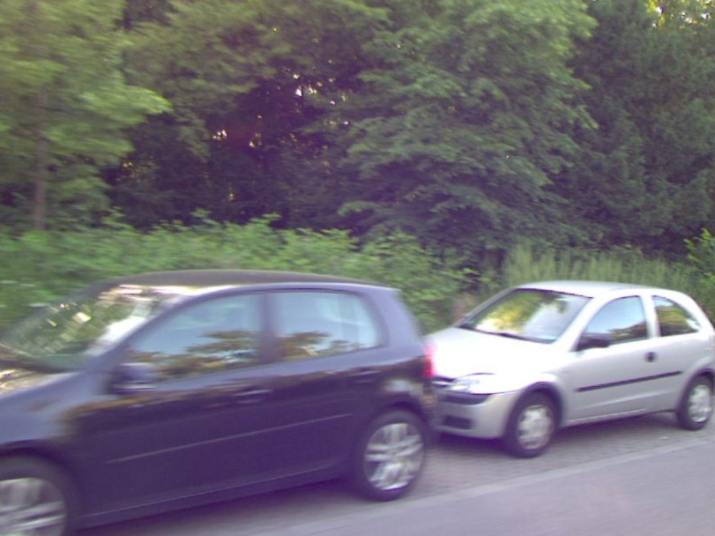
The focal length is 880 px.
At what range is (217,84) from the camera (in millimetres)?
18038

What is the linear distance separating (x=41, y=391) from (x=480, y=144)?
466 inches

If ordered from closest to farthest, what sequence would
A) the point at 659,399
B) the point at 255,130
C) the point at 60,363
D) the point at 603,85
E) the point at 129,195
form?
1. the point at 60,363
2. the point at 659,399
3. the point at 603,85
4. the point at 129,195
5. the point at 255,130

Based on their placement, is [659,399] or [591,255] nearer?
[659,399]

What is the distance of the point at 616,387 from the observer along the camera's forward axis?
8.02 meters

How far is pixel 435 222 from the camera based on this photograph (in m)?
16.4

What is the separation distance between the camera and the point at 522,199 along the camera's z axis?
669 inches

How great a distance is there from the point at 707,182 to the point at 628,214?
1.71 m

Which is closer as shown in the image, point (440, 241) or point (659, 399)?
point (659, 399)

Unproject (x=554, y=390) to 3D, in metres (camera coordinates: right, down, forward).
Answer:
(1.75, 1.04, 7.70)

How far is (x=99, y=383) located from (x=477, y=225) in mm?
12156

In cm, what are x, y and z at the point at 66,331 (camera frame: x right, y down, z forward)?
(-171, 36, 517)

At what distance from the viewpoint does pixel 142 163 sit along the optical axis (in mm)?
21046

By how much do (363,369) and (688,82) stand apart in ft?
52.9

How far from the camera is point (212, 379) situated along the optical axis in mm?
5073

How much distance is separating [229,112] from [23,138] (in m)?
9.76

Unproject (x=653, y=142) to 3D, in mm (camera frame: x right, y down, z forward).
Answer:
(6648, -2709, 19504)

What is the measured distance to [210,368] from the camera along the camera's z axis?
5.17 meters

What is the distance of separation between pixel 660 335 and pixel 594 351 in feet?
3.36

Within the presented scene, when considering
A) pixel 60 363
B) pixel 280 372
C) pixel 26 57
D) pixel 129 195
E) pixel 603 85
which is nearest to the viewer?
pixel 60 363

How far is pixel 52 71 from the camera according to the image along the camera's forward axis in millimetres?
12230

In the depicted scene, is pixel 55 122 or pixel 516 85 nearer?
pixel 55 122

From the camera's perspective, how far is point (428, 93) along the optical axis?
15.6 metres
